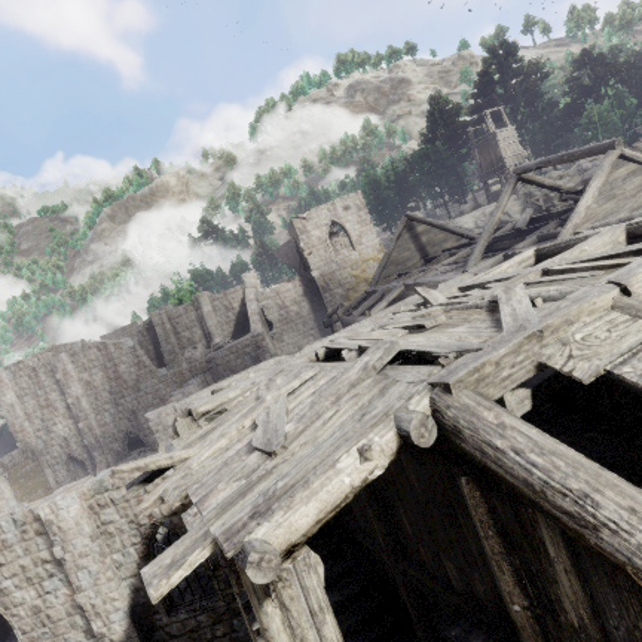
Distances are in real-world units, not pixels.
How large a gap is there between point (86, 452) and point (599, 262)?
1431 inches

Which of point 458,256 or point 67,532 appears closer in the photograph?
point 67,532

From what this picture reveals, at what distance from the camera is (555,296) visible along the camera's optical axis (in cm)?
642

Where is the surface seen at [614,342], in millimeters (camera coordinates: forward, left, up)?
(5153, -3007, -227)

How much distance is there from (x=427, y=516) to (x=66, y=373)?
34.1m

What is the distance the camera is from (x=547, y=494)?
3899 millimetres

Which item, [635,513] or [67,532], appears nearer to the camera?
[635,513]

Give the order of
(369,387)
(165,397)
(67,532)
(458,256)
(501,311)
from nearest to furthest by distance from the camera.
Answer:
(369,387) < (501,311) < (67,532) < (458,256) < (165,397)

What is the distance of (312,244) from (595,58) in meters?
44.9

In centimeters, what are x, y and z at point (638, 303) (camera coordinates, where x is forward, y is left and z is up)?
(554, -348, 18)

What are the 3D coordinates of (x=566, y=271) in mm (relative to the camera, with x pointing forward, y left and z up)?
(8065, -3964, 803)

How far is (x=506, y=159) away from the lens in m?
50.2

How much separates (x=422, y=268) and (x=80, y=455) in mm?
28134

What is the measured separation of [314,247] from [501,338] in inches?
1317

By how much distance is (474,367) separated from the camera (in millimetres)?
4834

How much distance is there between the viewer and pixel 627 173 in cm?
1848

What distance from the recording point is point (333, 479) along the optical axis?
4.36 m

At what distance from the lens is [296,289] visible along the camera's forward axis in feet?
129

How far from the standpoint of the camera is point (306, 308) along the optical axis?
130 ft

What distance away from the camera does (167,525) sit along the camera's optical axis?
1453 centimetres

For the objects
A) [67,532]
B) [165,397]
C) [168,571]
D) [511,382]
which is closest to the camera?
[168,571]

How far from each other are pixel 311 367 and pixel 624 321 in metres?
4.00
